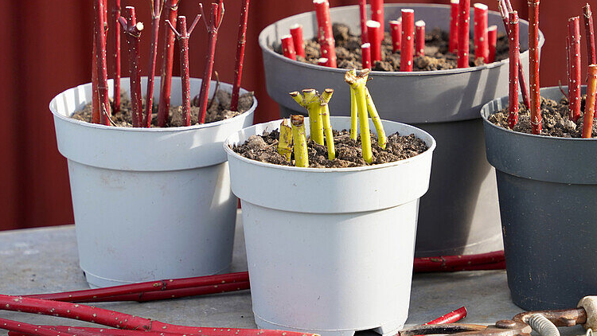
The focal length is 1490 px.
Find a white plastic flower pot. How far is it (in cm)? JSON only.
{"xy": [329, 237], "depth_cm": 81.6}
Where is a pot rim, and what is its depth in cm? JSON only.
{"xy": [384, 72], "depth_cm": 91.7}
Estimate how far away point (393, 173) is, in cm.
81.5
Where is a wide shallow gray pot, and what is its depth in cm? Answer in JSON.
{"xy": [424, 109], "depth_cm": 91.4}
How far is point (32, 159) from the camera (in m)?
1.144
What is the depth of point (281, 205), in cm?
81.4
